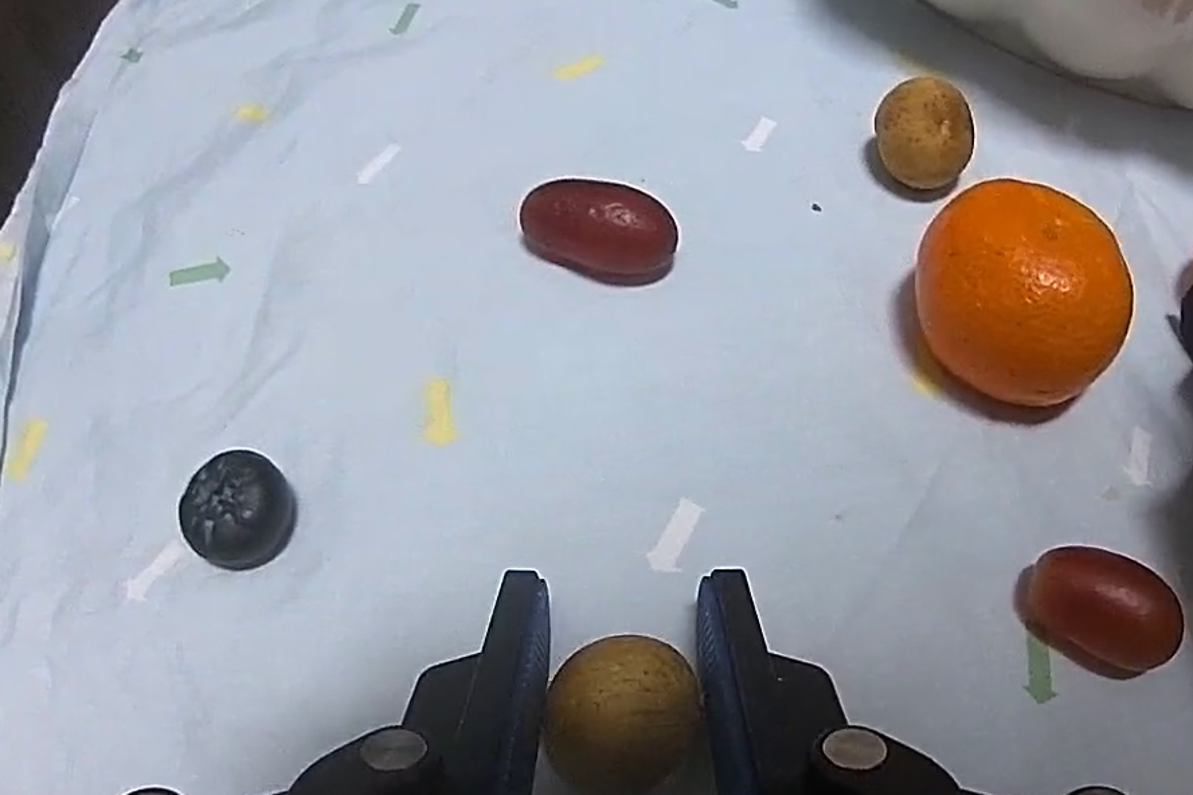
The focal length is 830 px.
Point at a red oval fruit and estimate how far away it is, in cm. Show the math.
Location: (598, 226)
Edge pixels: (522, 201), (675, 251)
Apparent size = √((675 - 522)² + (251 - 201)²) = 161 px
True size ≈ 3.4 cm
Distance from the camera = focal length × true size / apparent size = 830 × 3.4 / 161 = 17.5 cm
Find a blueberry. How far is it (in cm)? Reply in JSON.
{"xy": [239, 505], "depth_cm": 13.1}
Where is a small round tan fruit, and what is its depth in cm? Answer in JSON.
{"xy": [620, 717], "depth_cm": 10.4}
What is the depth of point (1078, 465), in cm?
14.4
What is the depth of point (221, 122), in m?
0.205
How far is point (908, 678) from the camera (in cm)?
12.3
